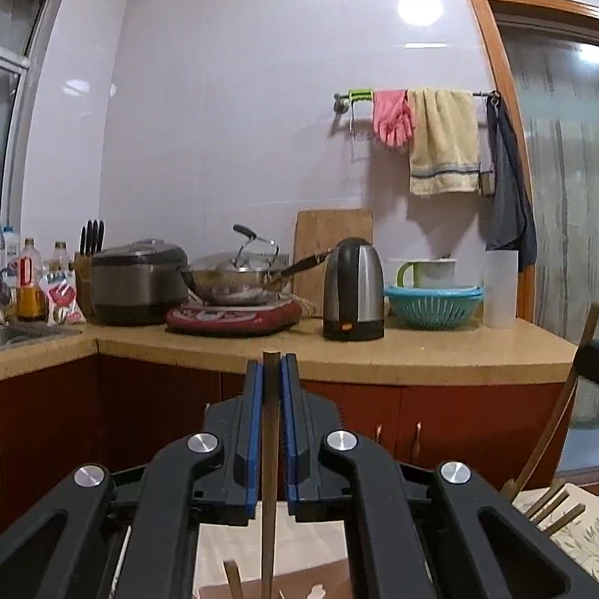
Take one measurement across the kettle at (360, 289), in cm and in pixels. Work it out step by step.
Actual span ≈ 14.0 cm
Edge pixels: (324, 289), (383, 289)
Apparent span = 383 - 324 = 59 px
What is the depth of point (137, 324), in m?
1.002
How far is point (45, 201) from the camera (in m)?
1.266
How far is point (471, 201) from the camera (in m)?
1.062
